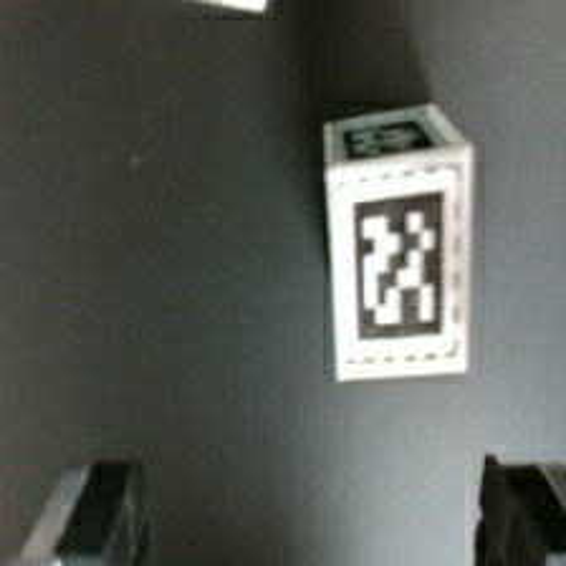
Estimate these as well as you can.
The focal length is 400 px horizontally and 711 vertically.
1. Compute the depth of the cube seen at (400, 180) in camera coordinates. Give it in millimetres.
Its depth is about 88 mm.
2. What's the cube seen at (400, 180)'s width in millimetres?
It measures about 31 mm.
